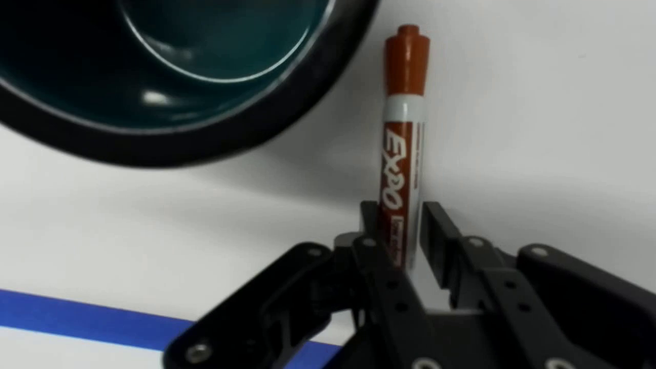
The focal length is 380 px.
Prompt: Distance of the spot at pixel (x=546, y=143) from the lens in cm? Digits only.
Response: 18.3

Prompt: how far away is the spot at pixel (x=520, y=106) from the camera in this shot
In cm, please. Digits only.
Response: 17.6

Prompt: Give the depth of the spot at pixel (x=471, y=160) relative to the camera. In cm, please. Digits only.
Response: 18.3

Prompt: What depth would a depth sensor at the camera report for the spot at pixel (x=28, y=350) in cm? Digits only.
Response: 20.7

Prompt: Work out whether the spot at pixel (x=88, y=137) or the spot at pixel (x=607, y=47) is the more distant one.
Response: spot at pixel (x=607, y=47)

